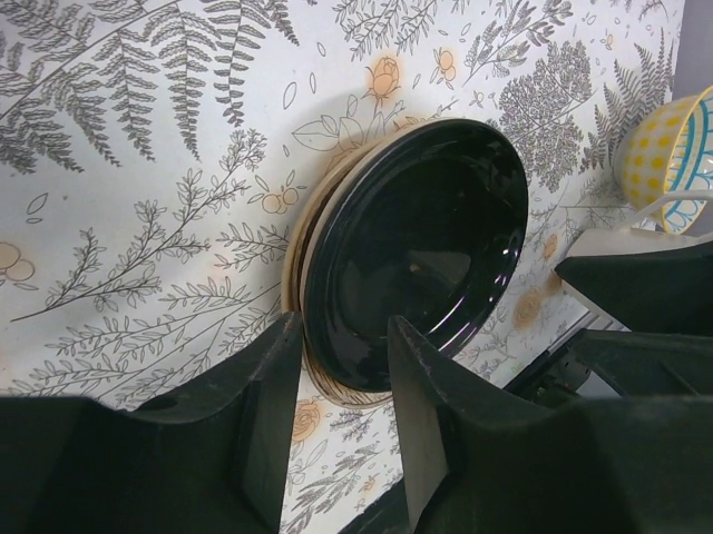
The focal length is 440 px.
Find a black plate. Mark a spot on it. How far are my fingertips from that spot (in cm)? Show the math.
Where the fingertips would meet: at (343, 323), depth ~ 14.9 cm
Black plate: at (419, 244), depth ~ 23.7 cm
Ahead = object depth - fingertip depth = 23.7 - 14.9 = 8.8 cm
Right of the fingertips ~ 4.0 cm
Down from the fingertips ~ -3.3 cm
Total distance = sqrt(ahead**2 + right**2 + down**2) = sqrt(8.8**2 + 4.0**2 + (-3.3)**2) = 10.2 cm
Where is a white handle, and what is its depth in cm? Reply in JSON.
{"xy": [702, 194], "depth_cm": 30.0}
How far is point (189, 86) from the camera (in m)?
0.171
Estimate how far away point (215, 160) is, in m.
0.186
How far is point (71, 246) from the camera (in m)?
0.164
